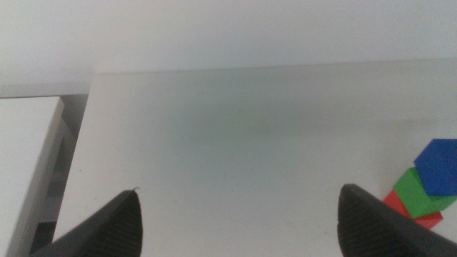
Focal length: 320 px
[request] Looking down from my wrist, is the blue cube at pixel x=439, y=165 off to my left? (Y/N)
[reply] N.
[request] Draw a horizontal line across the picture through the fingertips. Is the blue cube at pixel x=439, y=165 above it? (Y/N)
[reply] Y.
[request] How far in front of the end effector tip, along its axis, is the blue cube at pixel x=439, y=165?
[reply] Estimated 0.230 m.
